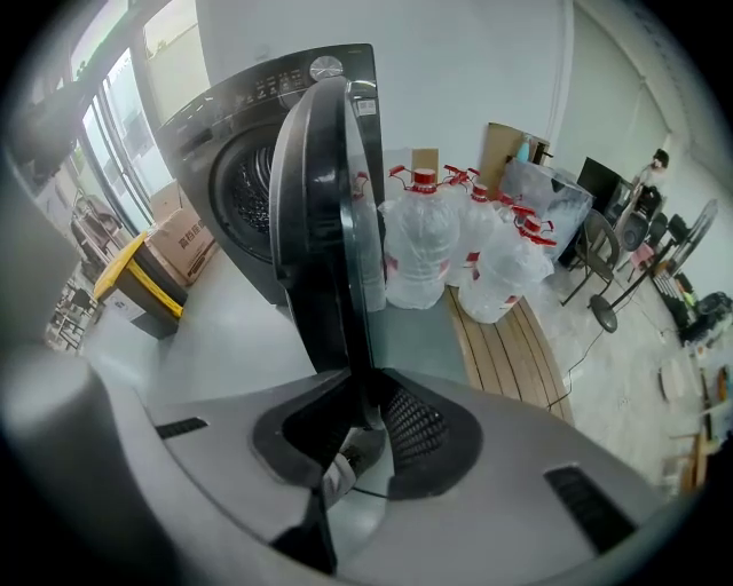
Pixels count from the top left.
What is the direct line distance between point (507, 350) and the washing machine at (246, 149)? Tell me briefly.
The washing machine at (246, 149) lies at a distance from point (507, 350) of about 1278mm.

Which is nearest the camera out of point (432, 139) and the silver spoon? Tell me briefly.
I can't find the silver spoon in this picture.

